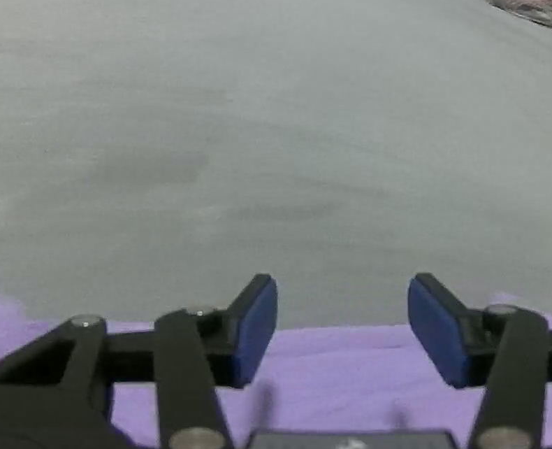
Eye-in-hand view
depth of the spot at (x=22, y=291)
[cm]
22.2 cm.
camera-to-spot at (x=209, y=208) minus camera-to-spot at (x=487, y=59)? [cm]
-31.3 cm.
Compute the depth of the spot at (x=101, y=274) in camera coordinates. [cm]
24.0 cm.
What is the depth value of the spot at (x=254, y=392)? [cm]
19.7 cm.
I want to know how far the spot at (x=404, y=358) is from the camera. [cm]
21.8 cm.
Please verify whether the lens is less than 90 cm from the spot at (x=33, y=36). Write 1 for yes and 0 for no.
1
